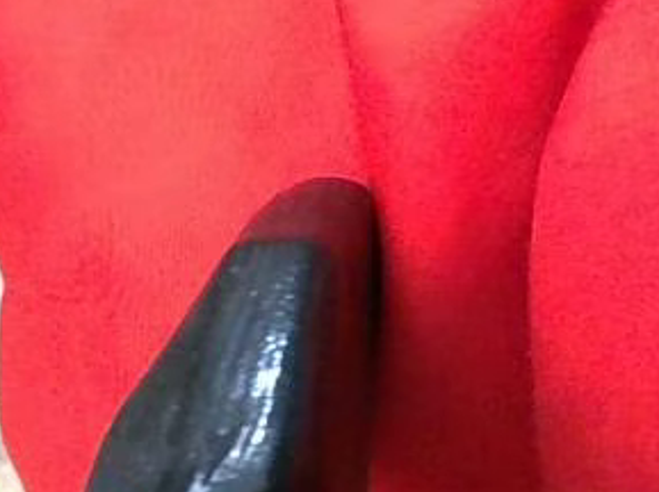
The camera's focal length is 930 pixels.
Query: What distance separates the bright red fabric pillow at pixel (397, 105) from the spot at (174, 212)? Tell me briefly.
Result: 4.9cm
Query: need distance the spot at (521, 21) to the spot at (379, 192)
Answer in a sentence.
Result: They're about 2.2cm apart.
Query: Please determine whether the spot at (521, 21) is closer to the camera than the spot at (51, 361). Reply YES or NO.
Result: YES
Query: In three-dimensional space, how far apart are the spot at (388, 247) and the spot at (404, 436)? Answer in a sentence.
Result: My estimate is 1.8cm.
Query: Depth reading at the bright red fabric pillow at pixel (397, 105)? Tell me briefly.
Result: Roughly 8.9cm.
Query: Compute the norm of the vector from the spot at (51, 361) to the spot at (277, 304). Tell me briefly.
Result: Around 10.6cm.
